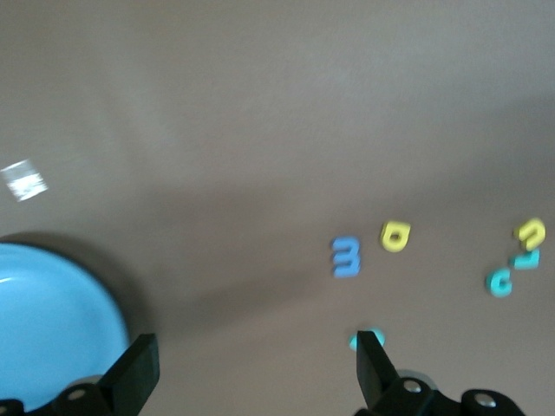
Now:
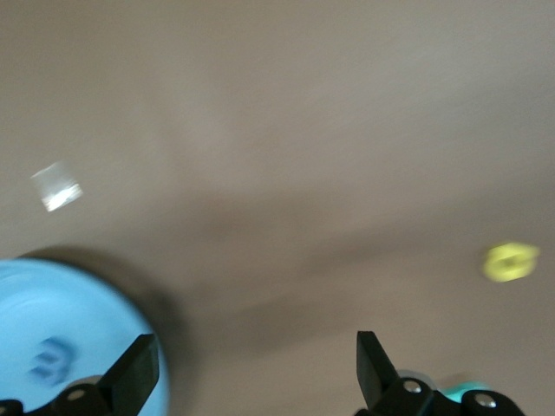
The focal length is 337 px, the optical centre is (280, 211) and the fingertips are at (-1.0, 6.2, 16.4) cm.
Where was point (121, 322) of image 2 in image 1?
[92, 300]
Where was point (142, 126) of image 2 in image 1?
[99, 127]
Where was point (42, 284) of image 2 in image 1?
[17, 265]
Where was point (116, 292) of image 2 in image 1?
[86, 273]
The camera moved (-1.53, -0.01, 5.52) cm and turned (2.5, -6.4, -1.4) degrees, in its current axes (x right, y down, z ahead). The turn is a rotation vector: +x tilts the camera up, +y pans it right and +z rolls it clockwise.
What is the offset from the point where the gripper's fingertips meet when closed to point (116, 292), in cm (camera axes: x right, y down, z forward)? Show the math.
Match in image 1: (86, 273)
Lens distortion: small, but the parallax is too slight for a reliable depth
Depth ≈ 26.1 cm
Right of the camera = (x − centre x) × depth / focal length = (116 − 280) × 26.1 / 337 = -12.7 cm
Down from the camera = (y − centre y) × depth / focal length = (292 − 211) × 26.1 / 337 = 6.3 cm
From the fingertips = (right, down, depth) − fingertips = (-12.7, 6.3, 26.1) − (-1.0, 6.2, 16.4) = (-11.7, 0.1, 9.7) cm
Between the fingers? no
